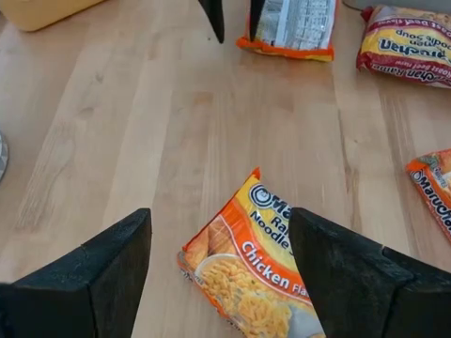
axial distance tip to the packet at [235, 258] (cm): 10.4
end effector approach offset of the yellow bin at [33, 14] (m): 0.360
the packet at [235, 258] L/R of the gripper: right
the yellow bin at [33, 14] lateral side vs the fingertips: left
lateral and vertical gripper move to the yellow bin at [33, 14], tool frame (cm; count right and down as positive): -23.1, -11.7
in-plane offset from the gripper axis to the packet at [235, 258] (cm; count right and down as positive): 2.1, 9.0
